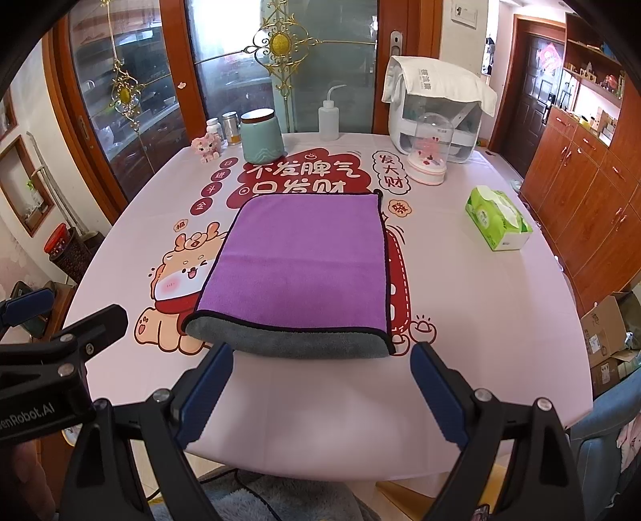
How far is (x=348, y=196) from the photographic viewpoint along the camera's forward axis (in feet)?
1.591

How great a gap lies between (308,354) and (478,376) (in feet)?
0.797

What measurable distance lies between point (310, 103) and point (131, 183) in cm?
103.2

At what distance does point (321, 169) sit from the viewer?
565 mm

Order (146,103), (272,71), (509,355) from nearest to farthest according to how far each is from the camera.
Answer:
(509,355), (272,71), (146,103)

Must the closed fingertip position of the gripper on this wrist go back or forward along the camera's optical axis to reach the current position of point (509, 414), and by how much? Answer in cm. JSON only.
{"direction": "back", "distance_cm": 7.2}

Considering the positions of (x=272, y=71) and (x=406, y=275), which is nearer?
(x=406, y=275)

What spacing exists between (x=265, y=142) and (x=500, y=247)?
588mm

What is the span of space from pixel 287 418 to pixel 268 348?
0.308 ft

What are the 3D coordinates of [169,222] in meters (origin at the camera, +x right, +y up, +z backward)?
(-0.350, 0.122, -0.478)

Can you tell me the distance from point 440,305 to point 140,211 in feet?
2.403

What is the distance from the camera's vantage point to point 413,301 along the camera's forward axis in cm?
34.7

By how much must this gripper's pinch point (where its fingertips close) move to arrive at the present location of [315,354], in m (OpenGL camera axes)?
(-0.008, -0.062, -0.166)

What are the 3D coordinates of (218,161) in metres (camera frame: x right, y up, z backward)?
(-0.308, 0.344, -0.634)

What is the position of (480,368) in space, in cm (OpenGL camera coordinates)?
(22.7, -13.2, -27.8)

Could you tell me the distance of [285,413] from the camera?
0.261m

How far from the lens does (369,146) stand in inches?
25.51

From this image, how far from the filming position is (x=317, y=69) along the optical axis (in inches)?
22.54

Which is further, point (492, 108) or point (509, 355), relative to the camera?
point (492, 108)

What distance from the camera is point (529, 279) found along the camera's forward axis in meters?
0.359

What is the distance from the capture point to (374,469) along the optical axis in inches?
8.48

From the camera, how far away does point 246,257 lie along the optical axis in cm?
39.7

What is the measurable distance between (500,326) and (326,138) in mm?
675

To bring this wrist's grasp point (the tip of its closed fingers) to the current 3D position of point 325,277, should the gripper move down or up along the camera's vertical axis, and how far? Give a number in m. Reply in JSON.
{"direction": "up", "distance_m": 0.034}

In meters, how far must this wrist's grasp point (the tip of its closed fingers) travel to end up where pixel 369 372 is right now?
0.192

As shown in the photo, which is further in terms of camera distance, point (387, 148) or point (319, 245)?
point (387, 148)

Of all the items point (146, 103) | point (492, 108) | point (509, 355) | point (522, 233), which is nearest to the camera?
point (509, 355)
